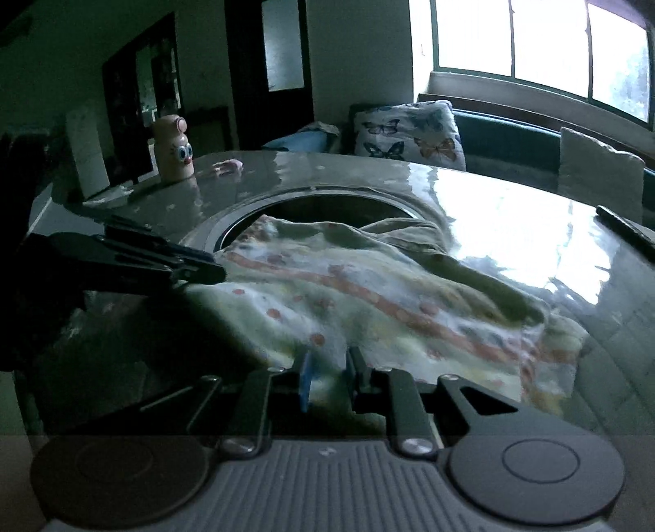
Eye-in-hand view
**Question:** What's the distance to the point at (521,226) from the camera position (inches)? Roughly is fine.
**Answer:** 13 in or so.

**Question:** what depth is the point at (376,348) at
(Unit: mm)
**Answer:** Roughly 160 mm.

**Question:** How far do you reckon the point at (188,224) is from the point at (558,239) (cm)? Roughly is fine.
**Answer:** Close to 50 cm.

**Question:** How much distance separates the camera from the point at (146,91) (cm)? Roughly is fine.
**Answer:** The camera is 301 cm from the point at (146,91).

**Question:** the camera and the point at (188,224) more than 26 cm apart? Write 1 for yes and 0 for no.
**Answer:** 1

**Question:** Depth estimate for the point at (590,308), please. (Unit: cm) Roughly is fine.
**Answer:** The point at (590,308) sits about 21 cm away.

